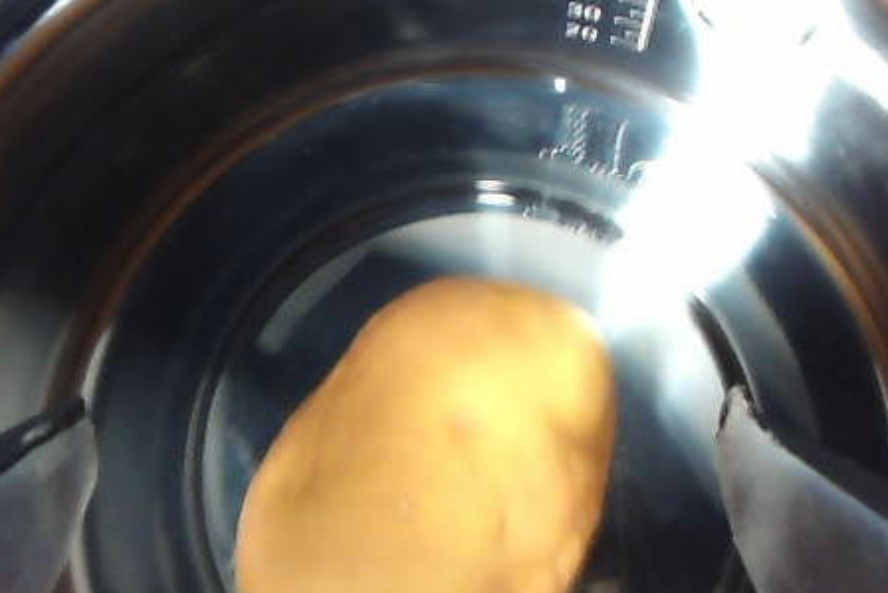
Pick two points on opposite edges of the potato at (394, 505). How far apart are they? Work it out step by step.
True size ~ 6.2 cm
Edges: (249, 486), (595, 532)
Size in pixels = sqrt((595 - 249)**2 + (532 - 486)**2) = 349 px
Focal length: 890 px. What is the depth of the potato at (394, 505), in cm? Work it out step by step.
Depth = focal length * true size / size in pixels = 890 * 6.2 / 349 = 15.8 cm
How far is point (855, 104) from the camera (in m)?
0.157
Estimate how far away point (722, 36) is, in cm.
16.8
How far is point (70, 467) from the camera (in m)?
0.120
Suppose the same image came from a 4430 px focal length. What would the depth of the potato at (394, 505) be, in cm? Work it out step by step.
Depth = focal length * true size / size in pixels = 4430 * 6.2 / 349 = 78.7 cm
